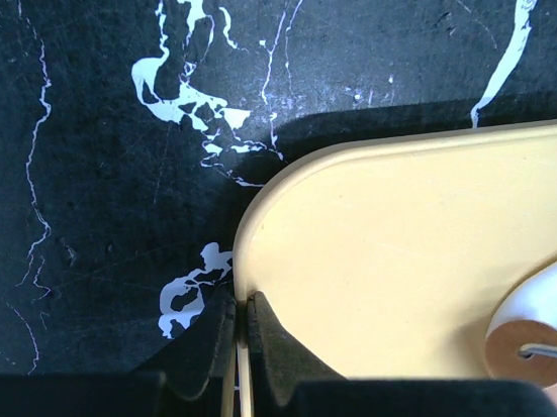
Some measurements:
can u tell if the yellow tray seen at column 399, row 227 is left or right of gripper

right

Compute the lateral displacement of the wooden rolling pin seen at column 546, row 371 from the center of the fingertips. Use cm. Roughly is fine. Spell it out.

right: eleven centimetres

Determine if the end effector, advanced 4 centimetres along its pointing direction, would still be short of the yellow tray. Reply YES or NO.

NO

